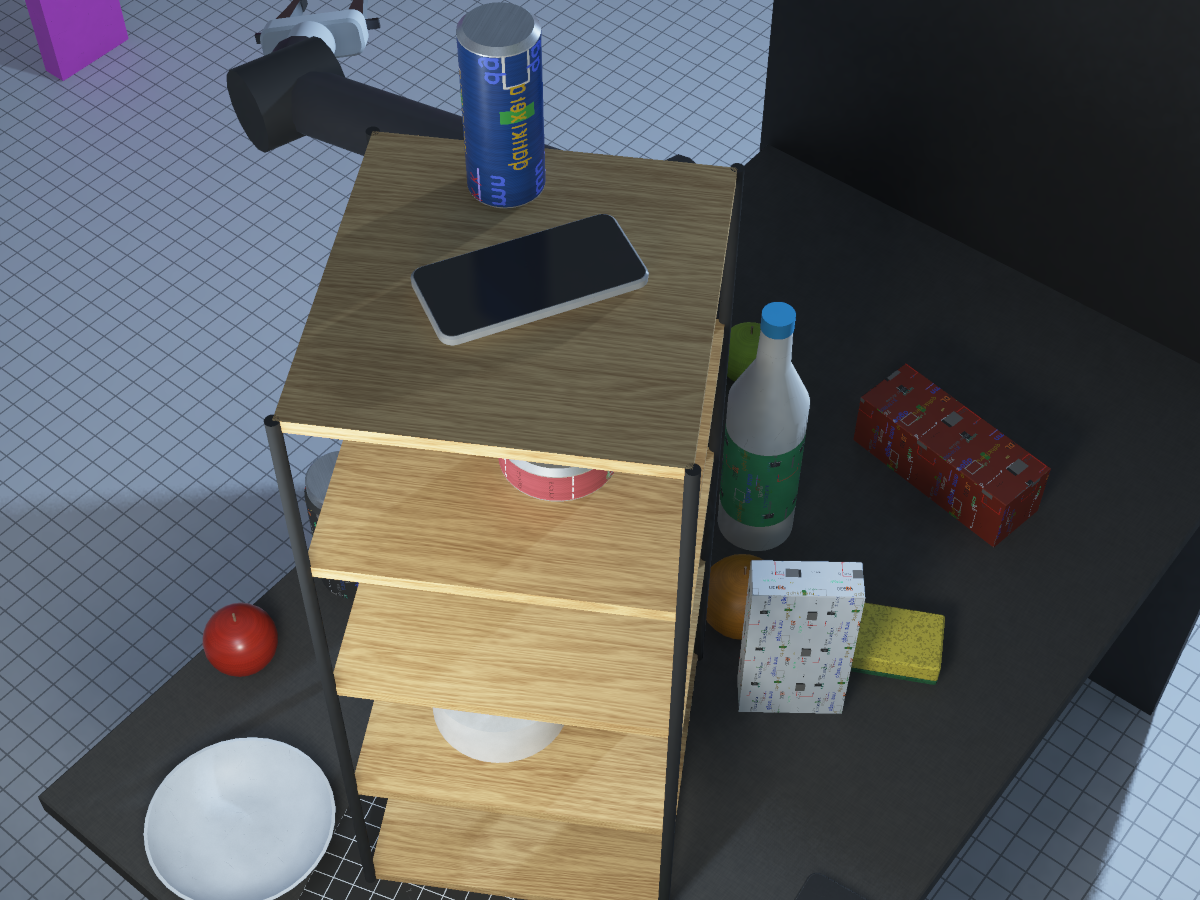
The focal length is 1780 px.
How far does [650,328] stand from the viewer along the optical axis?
1.128 meters

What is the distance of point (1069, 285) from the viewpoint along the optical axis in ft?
6.535

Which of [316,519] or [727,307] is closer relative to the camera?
[727,307]

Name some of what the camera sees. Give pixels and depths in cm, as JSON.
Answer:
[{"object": "bottle", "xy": [764, 440], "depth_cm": 164.6}, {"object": "phone", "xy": [528, 279], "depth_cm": 114.4}]

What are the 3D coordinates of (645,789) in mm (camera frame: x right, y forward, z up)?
(36, 1428, -272)

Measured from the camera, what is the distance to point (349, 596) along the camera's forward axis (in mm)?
1731

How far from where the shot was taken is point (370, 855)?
151.7 centimetres

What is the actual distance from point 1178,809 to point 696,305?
144.8cm

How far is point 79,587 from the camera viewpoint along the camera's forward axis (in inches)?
98.78

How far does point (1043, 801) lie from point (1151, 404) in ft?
2.098

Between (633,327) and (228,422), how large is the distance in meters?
1.679

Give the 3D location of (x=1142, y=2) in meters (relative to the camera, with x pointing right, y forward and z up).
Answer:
(0.518, 1.704, 0.428)

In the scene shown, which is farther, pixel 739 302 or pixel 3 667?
pixel 3 667

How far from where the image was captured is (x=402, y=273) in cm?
115.9

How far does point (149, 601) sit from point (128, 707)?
172 millimetres

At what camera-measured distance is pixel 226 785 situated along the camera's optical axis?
160.2 cm

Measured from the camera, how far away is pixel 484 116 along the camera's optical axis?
1.134 meters

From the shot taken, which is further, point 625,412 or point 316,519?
point 316,519
